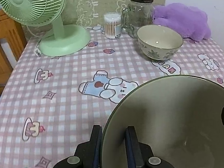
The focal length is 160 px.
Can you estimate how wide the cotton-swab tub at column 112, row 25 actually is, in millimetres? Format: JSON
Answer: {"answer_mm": 53}
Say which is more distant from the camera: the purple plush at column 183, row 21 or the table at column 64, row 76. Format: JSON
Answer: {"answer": "purple plush"}
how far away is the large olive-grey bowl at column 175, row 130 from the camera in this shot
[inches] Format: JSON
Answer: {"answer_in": 5.6}
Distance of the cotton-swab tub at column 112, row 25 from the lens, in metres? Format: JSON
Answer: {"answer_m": 0.452}
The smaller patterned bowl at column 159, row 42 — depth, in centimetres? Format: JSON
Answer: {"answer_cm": 42.3}
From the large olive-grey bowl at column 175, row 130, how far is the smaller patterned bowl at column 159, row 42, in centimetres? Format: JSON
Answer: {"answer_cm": 33.7}
